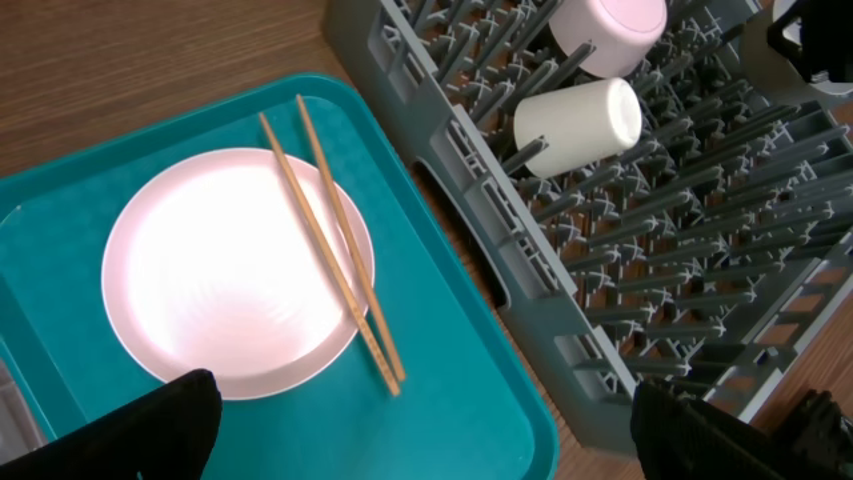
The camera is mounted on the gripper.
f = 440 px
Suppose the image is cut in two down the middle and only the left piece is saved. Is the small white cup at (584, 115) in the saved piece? no
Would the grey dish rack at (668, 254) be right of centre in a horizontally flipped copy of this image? no
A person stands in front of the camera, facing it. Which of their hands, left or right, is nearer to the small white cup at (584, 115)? left
